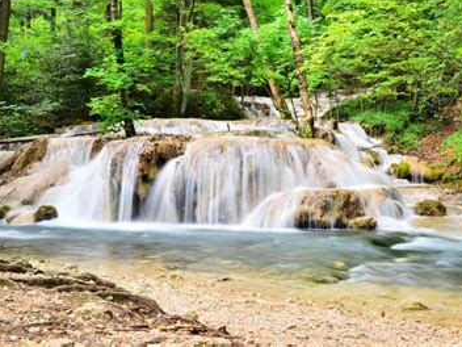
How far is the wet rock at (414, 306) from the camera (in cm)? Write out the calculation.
Endpoints: (402, 307), (428, 307)
True size ≈ 25.4 cm
Size in pixels = 428 − 402 = 26 px
Focal length ≈ 490 px
Depth = focal length × true size / size in pixels = 490 × 25.4 / 26 = 478.7 cm
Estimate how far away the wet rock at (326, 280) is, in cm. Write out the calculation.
Endpoints: (312, 280), (341, 279)
True size ≈ 35.9 cm
Size in pixels = √((341 − 312)² + (280 − 279)²) = 29 px
Depth = focal length × true size / size in pixels = 490 × 35.9 / 29 = 606.6 cm
